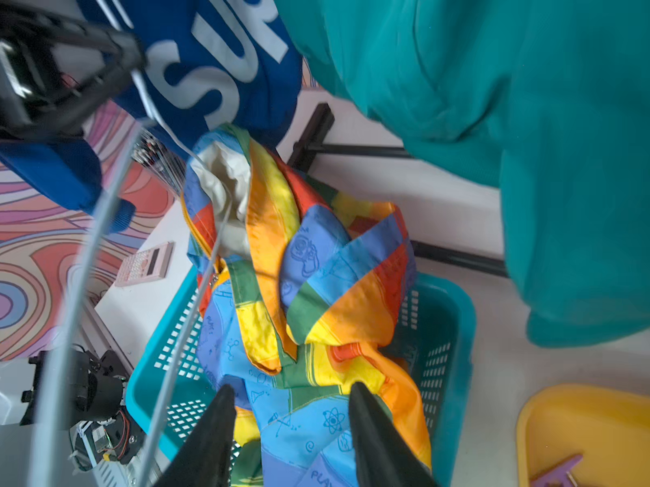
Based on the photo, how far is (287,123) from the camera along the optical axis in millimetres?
436

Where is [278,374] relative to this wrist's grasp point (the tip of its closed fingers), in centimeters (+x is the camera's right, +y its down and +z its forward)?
(-3.5, 6.9, 16.9)

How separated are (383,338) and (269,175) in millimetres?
171

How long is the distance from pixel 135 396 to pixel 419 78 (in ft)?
1.400

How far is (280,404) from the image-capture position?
0.259 metres

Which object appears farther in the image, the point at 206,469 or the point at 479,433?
the point at 479,433

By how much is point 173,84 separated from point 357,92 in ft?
0.733

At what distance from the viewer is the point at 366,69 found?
0.665 ft

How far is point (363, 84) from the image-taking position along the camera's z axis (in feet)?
0.706

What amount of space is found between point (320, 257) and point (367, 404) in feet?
0.473

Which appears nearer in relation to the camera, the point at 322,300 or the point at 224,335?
the point at 322,300

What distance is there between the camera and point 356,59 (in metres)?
0.207

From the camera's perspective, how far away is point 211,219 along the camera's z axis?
0.943 feet

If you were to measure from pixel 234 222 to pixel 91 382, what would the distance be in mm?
372

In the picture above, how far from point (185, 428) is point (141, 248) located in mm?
463

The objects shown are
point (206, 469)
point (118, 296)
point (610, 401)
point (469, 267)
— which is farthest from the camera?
point (118, 296)

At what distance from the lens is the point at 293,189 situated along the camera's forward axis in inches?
10.41

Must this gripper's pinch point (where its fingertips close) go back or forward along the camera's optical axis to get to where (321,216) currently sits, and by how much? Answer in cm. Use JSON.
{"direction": "forward", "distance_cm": 14.2}

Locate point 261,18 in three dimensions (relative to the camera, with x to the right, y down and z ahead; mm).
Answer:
(-83, -268, 339)

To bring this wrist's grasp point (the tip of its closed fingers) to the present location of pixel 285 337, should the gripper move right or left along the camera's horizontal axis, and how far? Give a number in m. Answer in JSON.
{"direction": "left", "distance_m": 0.023}

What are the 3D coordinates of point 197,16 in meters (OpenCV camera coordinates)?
(-0.142, -0.235, 0.286)

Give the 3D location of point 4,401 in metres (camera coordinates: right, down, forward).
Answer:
(-0.395, 0.183, 0.288)

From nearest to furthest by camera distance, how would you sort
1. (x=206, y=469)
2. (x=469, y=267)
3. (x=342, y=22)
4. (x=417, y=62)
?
(x=206, y=469), (x=417, y=62), (x=342, y=22), (x=469, y=267)

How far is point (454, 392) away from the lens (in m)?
0.234

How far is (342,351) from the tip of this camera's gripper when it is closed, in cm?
11.6

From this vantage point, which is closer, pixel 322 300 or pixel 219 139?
pixel 322 300

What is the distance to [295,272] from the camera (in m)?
0.226
